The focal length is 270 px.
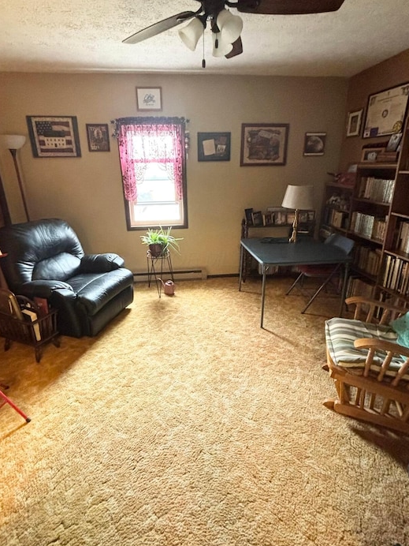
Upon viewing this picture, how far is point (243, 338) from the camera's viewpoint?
8.33 feet

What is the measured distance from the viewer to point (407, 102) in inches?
98.5

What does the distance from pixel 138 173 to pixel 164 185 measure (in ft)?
1.24

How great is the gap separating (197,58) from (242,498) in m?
3.45

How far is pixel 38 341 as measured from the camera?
219cm

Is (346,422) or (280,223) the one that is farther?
(280,223)

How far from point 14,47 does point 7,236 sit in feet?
5.36

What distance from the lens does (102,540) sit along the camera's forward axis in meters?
1.20

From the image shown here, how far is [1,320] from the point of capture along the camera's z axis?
7.32 ft

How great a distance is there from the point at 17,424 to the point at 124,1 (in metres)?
2.71

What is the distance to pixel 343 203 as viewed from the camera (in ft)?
10.8

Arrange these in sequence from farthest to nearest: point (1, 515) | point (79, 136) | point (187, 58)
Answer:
1. point (79, 136)
2. point (187, 58)
3. point (1, 515)

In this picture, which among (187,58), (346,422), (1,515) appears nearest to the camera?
(1,515)

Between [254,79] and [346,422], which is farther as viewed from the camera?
[254,79]

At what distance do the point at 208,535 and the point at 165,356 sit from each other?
1.21m

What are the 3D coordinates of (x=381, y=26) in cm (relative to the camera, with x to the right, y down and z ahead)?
(132, -185, 198)

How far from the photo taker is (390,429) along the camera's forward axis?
1742mm

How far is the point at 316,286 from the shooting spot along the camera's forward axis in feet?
11.9

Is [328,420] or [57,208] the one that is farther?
[57,208]

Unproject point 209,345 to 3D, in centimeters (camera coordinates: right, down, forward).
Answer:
(4, 63, 245)

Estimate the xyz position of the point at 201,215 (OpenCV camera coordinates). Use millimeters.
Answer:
(-51, -786, 3598)

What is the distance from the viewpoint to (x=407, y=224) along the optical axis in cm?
236

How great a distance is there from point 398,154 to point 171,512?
3.11m
